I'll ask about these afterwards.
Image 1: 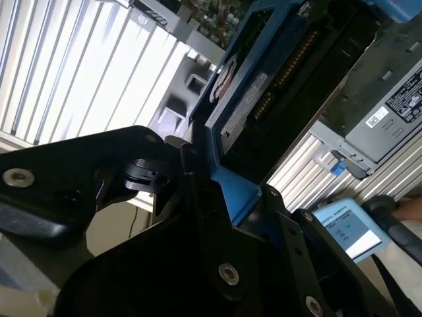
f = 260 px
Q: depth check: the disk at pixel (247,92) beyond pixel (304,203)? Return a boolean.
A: False
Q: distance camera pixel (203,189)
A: Roughly 89 mm.
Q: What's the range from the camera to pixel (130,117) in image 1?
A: Roughly 471 mm.
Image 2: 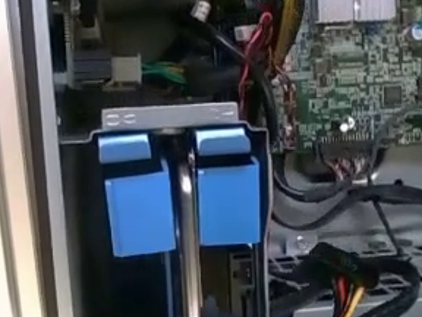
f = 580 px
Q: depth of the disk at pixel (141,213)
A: Roughly 189 mm.
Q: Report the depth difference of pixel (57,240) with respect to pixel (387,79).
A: Roughly -169 mm.
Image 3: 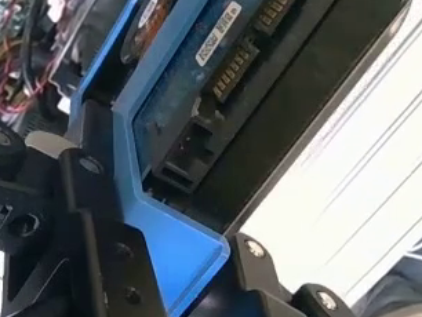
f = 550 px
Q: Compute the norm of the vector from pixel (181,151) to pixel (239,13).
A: Roughly 33 mm.
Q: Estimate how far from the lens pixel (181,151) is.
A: Roughly 122 mm.
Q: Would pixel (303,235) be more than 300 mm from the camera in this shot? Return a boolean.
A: True
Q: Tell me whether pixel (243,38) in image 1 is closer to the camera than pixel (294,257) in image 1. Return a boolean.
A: False
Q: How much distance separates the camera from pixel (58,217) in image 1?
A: Roughly 62 mm.
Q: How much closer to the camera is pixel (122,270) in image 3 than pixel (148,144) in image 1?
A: 21 mm.
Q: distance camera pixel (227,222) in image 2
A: Roughly 194 mm.
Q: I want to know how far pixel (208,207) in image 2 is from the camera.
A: Roughly 193 mm.
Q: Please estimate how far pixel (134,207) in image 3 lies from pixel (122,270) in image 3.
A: Roughly 30 mm.
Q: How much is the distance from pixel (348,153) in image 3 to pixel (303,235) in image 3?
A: Roughly 83 mm.
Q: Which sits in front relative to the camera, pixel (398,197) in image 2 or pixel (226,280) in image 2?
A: Pixel (226,280) in image 2.
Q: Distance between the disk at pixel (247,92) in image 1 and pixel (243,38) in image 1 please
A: Roughly 74 mm.
